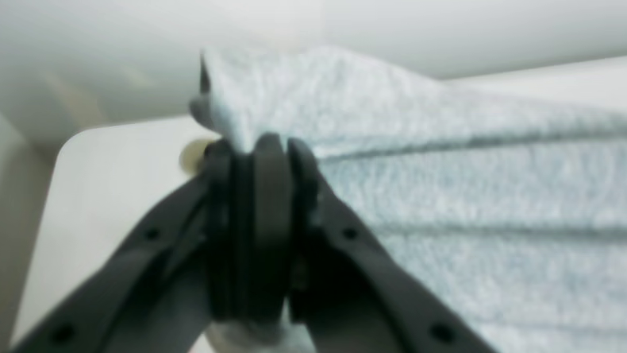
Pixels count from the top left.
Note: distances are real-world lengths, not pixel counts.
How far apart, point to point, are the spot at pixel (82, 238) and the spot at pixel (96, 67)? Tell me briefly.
Close to 0.25 m.
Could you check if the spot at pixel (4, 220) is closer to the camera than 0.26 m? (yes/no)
No.
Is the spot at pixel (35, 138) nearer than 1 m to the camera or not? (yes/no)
Yes.
